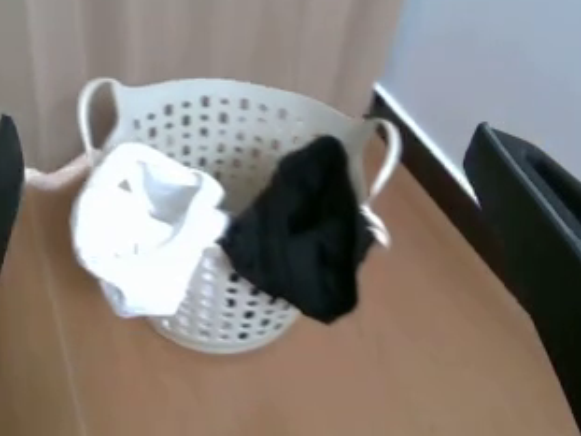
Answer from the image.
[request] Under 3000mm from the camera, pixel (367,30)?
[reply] yes
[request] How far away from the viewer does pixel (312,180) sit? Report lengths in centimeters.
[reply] It's about 87.6cm away.
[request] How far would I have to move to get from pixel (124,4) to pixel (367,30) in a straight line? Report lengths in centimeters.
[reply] I get 55.7cm.
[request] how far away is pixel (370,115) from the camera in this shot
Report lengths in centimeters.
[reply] The depth is 153.0cm.
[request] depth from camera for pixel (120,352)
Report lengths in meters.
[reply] It's about 1.027m away.
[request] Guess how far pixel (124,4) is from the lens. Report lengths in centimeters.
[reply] 103.5cm.
